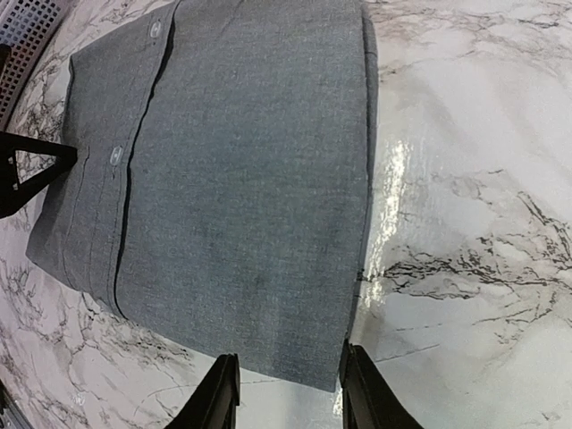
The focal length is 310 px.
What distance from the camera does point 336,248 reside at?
137mm

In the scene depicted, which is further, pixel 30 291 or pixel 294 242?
pixel 30 291

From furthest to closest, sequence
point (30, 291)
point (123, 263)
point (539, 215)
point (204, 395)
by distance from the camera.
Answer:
point (30, 291)
point (123, 263)
point (539, 215)
point (204, 395)

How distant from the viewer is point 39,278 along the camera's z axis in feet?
0.828

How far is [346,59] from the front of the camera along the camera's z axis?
14.3 cm

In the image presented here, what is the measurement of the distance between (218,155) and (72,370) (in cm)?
24.3

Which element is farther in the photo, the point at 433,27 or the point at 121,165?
the point at 121,165

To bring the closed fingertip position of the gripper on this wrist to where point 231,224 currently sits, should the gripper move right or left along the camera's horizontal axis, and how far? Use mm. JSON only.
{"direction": "left", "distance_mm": 25}

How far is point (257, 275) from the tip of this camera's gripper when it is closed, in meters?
0.061

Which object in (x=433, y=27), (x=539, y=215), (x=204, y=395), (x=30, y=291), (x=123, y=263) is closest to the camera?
(x=204, y=395)

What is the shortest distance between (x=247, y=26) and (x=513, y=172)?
171 millimetres

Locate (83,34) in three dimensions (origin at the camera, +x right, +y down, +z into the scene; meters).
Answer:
(-0.253, -0.230, 0.298)

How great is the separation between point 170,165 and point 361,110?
0.114 meters

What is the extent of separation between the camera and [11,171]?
17.9cm

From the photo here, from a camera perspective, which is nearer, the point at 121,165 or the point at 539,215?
the point at 539,215

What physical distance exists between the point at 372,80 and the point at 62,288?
297 mm

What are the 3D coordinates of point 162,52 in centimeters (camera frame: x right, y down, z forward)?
(-8.7, -11.9, 19.7)

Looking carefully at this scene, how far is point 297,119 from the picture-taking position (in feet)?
0.496

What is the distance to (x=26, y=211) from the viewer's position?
284mm

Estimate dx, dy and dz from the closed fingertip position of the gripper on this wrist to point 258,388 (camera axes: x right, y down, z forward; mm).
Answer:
(-12, 44, 55)

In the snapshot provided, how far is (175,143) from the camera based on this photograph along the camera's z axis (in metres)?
0.178

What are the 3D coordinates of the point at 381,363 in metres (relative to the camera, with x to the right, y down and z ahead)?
(0.048, 0.071, 0.128)

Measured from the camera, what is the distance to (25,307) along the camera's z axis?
265 millimetres

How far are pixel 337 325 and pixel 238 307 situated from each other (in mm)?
52

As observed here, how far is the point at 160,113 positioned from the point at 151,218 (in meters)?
0.069

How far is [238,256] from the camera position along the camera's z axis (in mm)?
156

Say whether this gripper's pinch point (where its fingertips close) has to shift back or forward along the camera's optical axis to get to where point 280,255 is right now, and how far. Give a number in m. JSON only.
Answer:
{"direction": "forward", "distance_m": 0.053}
